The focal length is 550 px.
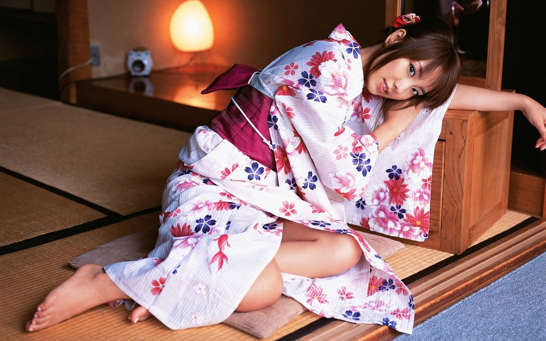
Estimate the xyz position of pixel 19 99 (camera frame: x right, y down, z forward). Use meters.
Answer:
(-1.78, -0.50, 3.83)

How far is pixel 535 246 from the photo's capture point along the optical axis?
173cm

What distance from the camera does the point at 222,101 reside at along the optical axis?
3.47 metres

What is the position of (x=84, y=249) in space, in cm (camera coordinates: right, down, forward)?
(-58, 25, 168)

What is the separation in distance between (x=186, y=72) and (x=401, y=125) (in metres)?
3.10

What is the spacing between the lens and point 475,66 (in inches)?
73.2

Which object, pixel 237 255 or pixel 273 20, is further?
pixel 273 20

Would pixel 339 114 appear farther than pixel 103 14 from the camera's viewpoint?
No

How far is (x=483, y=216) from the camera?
1842 millimetres

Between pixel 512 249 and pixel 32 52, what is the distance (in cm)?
508

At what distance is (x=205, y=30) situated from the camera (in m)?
4.36

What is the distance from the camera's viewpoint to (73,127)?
3.19 meters

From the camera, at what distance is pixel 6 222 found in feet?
6.14

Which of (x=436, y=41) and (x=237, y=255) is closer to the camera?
(x=237, y=255)

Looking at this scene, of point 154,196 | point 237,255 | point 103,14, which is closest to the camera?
point 237,255

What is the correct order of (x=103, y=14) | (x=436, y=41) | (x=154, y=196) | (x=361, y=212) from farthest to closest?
(x=103, y=14)
(x=154, y=196)
(x=361, y=212)
(x=436, y=41)

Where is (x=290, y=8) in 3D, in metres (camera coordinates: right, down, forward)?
(0.13, -1.15, 3.88)

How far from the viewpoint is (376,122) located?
169 cm

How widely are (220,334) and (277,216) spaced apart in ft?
1.19

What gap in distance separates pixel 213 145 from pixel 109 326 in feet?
1.76

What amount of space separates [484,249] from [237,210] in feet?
2.72

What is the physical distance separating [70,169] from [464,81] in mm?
1689

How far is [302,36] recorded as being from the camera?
12.6ft
